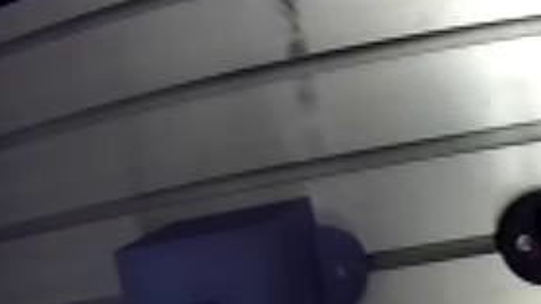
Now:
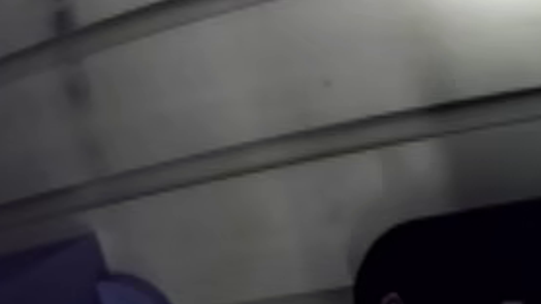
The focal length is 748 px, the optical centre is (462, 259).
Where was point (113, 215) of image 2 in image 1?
[321, 185]
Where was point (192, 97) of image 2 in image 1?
[393, 107]
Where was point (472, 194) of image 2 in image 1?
out of view
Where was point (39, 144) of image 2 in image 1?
[270, 132]
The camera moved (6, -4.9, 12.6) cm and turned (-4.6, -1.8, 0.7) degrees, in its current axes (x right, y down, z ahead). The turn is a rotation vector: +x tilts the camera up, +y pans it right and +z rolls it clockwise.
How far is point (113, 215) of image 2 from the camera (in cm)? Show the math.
Same point in image 1: (321, 185)
Lens distortion: too large to triangulate
Depth by eye ≈ 22.7 cm
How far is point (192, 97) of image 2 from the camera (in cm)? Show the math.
Same point in image 1: (393, 107)
Lens distortion: too large to triangulate
Depth by eye ≈ 21.4 cm
